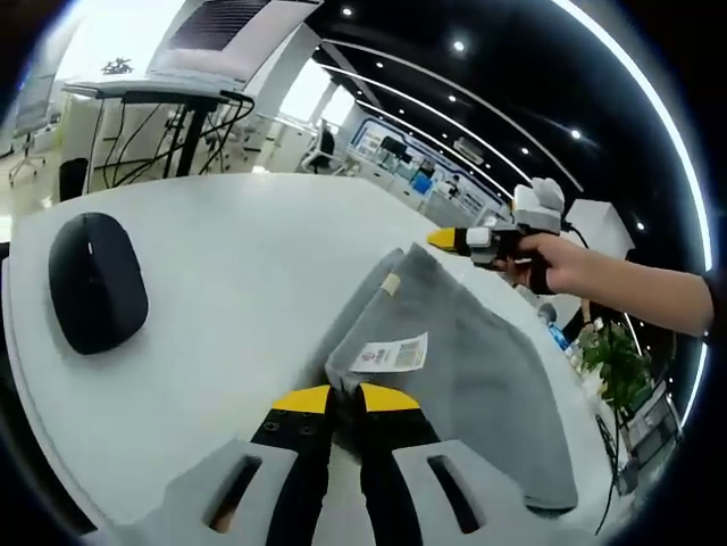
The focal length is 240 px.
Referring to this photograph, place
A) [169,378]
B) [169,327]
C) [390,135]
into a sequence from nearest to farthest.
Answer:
[169,378] → [169,327] → [390,135]

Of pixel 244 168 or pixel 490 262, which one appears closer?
pixel 490 262

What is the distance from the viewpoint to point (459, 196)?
5.779 meters

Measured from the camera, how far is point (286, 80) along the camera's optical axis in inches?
121.79

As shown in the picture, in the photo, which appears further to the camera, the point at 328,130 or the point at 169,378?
the point at 328,130

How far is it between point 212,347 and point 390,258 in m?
0.269

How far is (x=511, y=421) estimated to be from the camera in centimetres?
16.7

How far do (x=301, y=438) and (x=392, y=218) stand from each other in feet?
1.933

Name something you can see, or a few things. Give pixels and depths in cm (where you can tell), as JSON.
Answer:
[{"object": "black mouse", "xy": [97, 283]}, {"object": "grey towel", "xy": [476, 365], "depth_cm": 21.3}, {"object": "white table", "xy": [227, 262], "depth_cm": 17.3}, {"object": "white label", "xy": [392, 355], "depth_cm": 13.9}]

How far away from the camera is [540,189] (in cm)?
21.6

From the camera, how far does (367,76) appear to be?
428.1cm

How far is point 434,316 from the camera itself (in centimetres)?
24.6

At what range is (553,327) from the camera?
84.9 centimetres

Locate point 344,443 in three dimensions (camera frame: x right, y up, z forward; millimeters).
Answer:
(-5, -88, 106)

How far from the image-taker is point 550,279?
208 mm

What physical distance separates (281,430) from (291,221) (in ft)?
0.841

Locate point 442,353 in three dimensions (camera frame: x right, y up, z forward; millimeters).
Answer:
(80, -70, 203)

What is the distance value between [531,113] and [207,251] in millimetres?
4082
